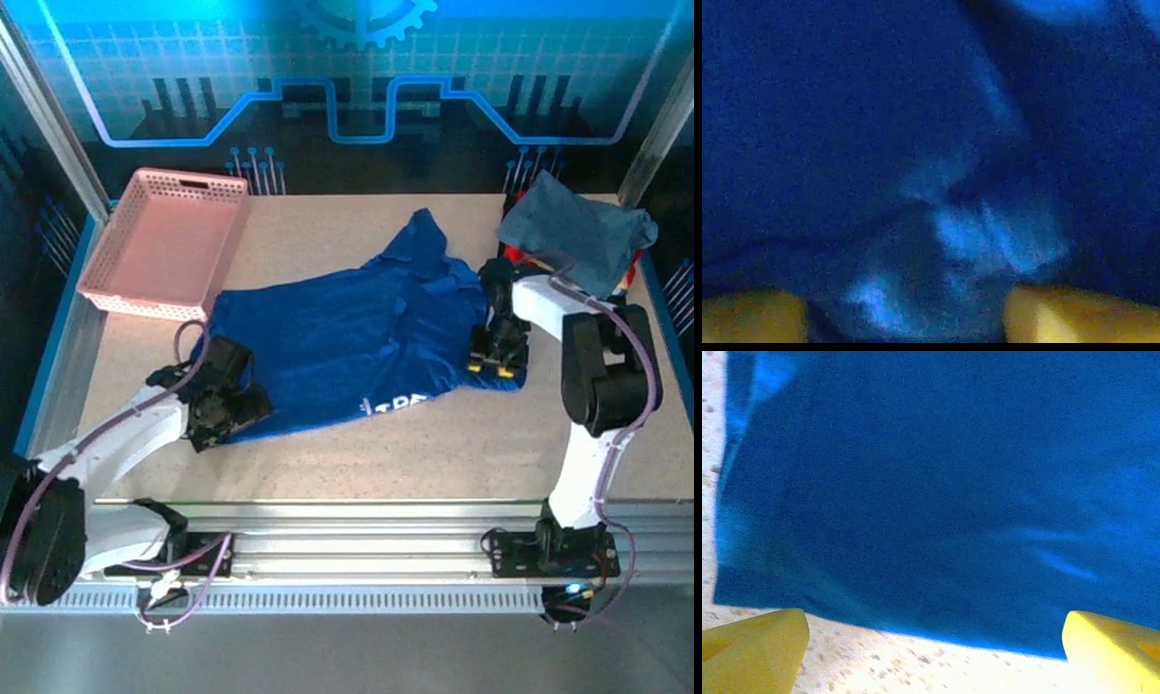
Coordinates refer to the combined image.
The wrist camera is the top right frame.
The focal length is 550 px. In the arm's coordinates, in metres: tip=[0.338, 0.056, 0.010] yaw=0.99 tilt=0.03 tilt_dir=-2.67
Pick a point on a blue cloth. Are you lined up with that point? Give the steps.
Blue cloth: at (801, 11)
Going straight down, the gripper lands at: (908, 304)
Gap right in the picture ≈ -0.013 m
Gap up in the picture ≈ 0.053 m
Picture right, in the arm's axes = (cos(yaw), sin(yaw)) = (cos(0.99), sin(0.99)) = (0.549, 0.836)
Picture up, in the arm's axes = (-sin(yaw), cos(yaw)) = (-0.836, 0.549)
Move = gap right × picture right + gap up × picture up = -0.013 × (0.549, 0.836) + 0.053 × (-0.836, 0.549) = (-0.051, 0.018) m
Target = tip + move = (0.338, 0.056) + (-0.051, 0.018) = (0.287, 0.074) m
Length of the move = √((-0.051)² + 0.018²) = 0.054 m
Lined up (within 0.02 m)? 0.054 ≥ 0.02, so no
